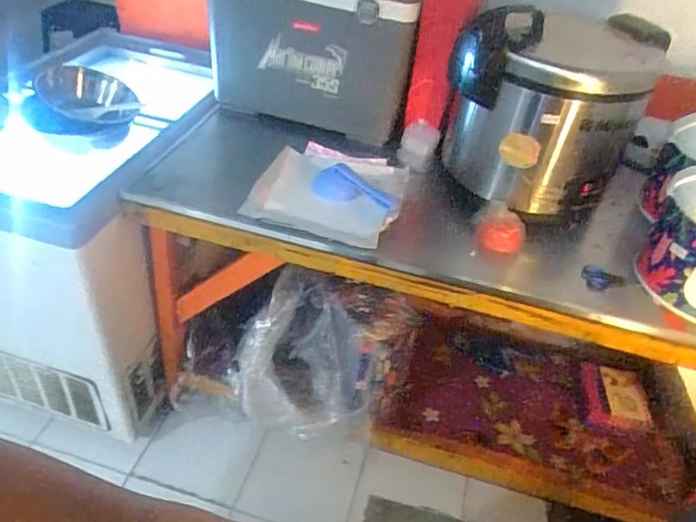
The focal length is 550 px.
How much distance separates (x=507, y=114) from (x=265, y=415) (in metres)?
0.97

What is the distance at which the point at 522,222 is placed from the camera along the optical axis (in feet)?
3.77

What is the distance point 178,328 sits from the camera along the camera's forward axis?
143.2cm

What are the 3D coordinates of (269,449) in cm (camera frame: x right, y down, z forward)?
(-21.4, 51.3, 149.4)

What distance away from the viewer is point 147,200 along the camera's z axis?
3.719 ft

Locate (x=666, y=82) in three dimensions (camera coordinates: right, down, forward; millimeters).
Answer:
(807, -453, 1399)

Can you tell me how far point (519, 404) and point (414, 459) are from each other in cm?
35.3

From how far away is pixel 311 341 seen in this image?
1.36 meters

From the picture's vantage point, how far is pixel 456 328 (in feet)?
4.19

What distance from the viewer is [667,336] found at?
1.02 meters

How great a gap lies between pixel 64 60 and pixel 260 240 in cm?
59.1

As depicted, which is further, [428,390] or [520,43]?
[428,390]

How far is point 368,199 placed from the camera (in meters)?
1.15

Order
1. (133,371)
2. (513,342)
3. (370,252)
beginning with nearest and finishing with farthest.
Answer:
1. (370,252)
2. (513,342)
3. (133,371)

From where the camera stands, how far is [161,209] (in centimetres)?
113.0

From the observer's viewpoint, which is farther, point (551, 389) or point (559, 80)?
point (551, 389)

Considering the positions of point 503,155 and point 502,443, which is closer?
point 503,155

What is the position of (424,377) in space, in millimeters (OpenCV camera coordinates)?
(196, 302, 1417)

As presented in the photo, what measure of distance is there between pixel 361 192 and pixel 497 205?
29.0 centimetres

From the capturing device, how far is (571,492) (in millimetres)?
1524

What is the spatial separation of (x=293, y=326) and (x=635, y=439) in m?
0.95

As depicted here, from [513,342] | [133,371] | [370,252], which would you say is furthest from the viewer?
[133,371]

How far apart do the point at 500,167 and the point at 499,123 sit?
0.14 metres
